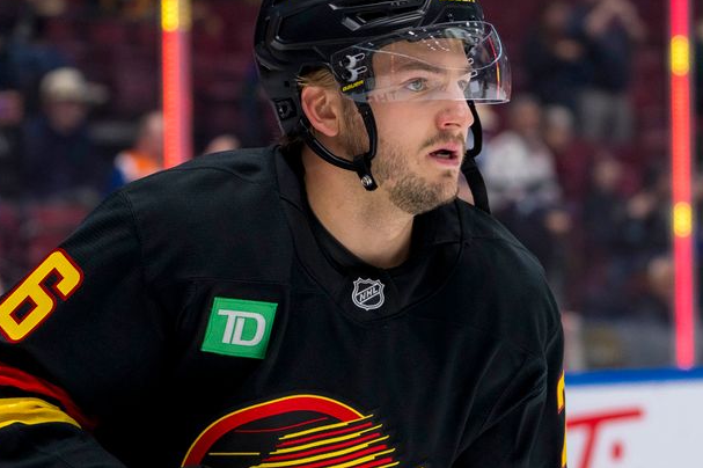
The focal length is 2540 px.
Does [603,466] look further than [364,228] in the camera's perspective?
Yes

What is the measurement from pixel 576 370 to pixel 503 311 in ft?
19.6

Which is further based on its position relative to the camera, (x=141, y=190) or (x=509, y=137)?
(x=509, y=137)

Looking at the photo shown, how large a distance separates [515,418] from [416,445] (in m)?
0.23

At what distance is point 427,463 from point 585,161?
6700 millimetres

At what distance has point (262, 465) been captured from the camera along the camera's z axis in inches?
120

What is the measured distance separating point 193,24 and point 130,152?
21.1 inches

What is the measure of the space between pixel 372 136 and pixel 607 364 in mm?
6217

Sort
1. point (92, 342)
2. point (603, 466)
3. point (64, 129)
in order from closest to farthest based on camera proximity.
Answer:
1. point (92, 342)
2. point (603, 466)
3. point (64, 129)

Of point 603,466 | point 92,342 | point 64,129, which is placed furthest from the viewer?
point 64,129

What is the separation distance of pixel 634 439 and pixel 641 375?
0.54ft

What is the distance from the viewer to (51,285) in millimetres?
2826

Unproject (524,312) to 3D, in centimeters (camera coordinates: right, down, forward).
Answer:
(22, 10, 324)

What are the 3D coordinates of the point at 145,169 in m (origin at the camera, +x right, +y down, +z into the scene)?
(-0.69, -0.22, 8.51)

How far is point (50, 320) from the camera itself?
9.14ft

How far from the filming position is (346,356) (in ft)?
9.92

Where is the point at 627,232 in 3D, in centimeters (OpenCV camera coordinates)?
(106, -1, 976)

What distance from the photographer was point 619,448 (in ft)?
17.9

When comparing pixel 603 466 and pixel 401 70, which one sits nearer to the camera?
pixel 401 70

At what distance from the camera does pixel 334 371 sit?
3.01m

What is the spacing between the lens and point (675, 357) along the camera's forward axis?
9410mm

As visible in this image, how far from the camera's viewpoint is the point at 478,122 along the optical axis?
320cm

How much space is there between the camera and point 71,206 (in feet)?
27.3
